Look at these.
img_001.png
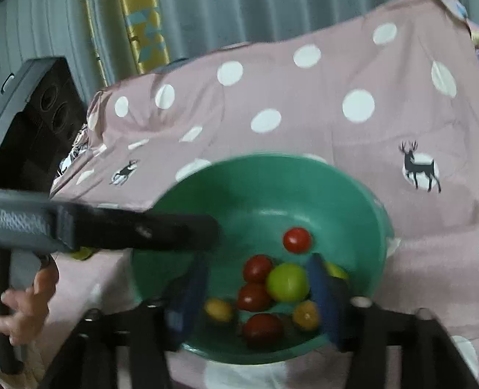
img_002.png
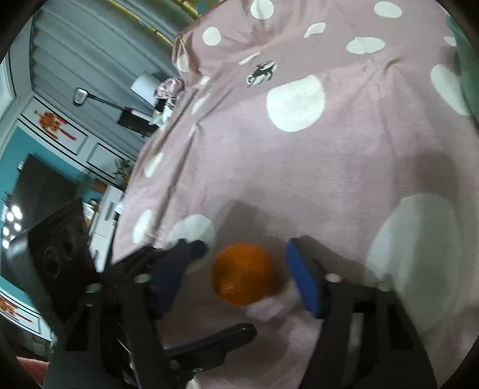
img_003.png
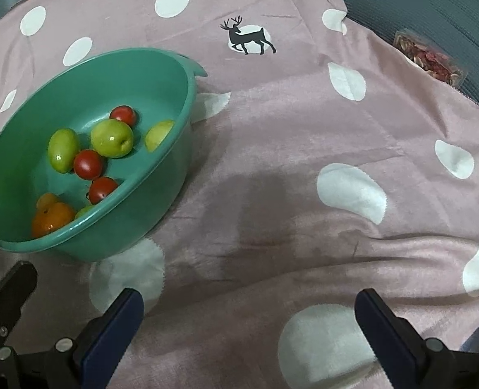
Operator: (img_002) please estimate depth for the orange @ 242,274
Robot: 10.4 centimetres
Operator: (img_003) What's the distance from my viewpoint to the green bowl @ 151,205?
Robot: 15.0 centimetres
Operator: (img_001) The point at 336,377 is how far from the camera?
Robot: 11.6 centimetres
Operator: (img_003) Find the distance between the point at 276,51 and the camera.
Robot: 34.3 centimetres
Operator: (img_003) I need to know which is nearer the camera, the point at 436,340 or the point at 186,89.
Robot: the point at 436,340
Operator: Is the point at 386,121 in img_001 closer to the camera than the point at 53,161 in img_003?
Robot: no
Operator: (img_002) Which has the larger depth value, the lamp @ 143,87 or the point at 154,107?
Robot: the lamp @ 143,87
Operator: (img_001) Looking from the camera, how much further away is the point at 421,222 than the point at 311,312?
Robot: 6.4 centimetres
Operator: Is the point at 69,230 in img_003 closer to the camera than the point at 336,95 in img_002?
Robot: yes
